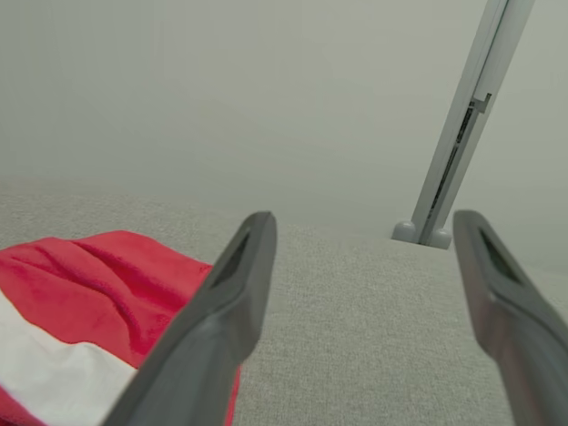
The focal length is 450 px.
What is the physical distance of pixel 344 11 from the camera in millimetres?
652

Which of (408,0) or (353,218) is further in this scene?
(353,218)

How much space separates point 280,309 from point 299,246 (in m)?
0.101

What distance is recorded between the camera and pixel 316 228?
1.492 feet

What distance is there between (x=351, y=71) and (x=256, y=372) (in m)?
0.542

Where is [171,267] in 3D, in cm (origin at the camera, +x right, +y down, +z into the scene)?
(-6.8, 3.4, 29.7)

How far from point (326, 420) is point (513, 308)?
0.653ft

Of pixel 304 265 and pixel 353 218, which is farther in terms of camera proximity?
pixel 353 218

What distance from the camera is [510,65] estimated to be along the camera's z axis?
25.74 inches

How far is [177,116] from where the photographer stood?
754 mm

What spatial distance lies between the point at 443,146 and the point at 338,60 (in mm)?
231

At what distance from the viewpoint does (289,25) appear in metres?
0.670

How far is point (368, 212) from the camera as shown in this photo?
79.2 centimetres

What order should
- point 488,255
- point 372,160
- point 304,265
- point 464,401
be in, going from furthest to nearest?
point 372,160 → point 304,265 → point 464,401 → point 488,255

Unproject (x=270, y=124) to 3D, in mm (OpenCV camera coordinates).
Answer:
(-20, -146, 741)

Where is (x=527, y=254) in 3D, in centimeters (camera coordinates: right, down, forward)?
(47.3, 8.4, 79.5)

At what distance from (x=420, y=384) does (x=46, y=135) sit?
73.8 centimetres

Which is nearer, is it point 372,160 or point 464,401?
point 464,401

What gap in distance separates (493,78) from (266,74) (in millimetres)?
369

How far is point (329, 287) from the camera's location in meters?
0.356

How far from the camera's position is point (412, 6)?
637 millimetres

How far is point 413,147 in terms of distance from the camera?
733mm

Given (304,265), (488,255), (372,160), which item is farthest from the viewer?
(372,160)
